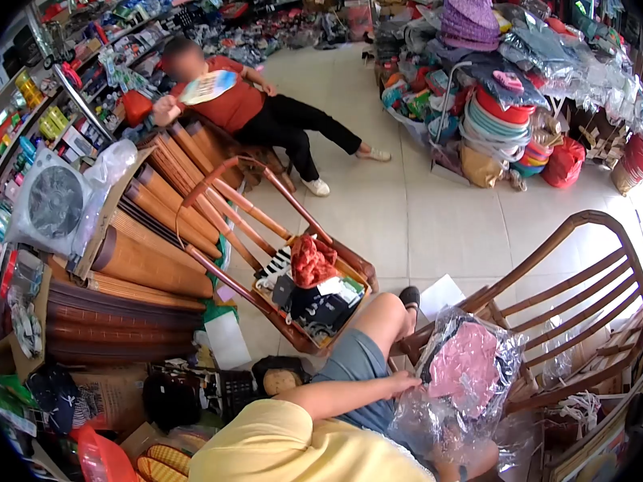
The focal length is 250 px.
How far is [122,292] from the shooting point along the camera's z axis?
75.2 centimetres

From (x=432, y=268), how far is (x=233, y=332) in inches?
40.31

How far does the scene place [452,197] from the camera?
1227mm

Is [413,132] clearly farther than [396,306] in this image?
Yes

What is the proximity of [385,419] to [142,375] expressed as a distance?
1.002m

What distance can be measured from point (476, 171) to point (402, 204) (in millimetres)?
470

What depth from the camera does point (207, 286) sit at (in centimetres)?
121.6

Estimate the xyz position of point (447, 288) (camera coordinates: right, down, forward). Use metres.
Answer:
(0.589, 0.225, 1.035)

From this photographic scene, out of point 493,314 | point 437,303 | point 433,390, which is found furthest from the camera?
point 437,303

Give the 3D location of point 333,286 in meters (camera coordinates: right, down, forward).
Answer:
(0.037, 0.139, 0.752)

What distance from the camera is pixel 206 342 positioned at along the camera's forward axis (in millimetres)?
1127

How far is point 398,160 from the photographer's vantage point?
1418mm

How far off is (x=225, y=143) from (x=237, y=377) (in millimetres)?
1202

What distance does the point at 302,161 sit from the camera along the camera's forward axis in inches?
47.31

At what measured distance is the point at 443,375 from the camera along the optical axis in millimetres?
501

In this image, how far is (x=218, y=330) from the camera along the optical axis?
1.123 meters

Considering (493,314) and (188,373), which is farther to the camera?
(188,373)

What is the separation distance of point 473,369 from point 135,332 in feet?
4.058

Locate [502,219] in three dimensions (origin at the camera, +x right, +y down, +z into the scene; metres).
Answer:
(0.997, -0.109, 1.094)

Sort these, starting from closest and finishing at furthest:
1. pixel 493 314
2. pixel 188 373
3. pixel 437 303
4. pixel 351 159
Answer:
pixel 493 314 → pixel 188 373 → pixel 437 303 → pixel 351 159

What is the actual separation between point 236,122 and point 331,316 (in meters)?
1.085

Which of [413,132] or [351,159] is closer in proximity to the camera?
[413,132]

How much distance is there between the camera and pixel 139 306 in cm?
83.0
